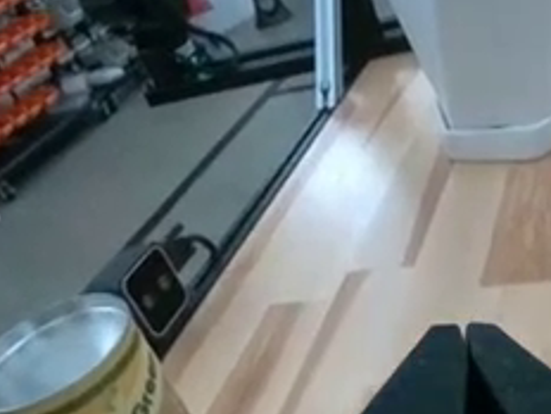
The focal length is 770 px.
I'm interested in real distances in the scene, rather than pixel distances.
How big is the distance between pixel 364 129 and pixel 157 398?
0.386 meters

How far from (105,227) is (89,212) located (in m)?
0.234

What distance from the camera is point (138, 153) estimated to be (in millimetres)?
3829

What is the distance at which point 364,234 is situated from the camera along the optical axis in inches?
19.79

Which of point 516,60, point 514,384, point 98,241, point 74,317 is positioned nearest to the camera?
point 514,384

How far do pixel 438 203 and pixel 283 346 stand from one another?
0.483 feet

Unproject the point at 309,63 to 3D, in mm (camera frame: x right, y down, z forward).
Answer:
(41, -156, 848)

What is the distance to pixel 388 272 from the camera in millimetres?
452

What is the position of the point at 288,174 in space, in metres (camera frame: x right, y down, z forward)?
(0.013, -0.026, 0.634)

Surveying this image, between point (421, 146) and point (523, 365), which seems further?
point (421, 146)

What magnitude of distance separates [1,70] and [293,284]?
3.990 metres

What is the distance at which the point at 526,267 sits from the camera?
40.4cm

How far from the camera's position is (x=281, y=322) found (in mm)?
452

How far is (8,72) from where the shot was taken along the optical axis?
4.184 metres

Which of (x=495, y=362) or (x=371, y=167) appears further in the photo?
(x=371, y=167)

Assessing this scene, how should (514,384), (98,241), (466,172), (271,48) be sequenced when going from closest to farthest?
(514,384)
(466,172)
(271,48)
(98,241)

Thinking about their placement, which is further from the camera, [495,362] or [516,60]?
[516,60]

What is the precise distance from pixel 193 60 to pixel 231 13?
4778 mm

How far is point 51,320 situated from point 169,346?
14.3cm

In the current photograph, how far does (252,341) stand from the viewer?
447mm

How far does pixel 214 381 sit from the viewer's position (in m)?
0.427

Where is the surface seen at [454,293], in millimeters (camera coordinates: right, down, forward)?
(99, 48, 411)

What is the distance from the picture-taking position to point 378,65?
2.593ft
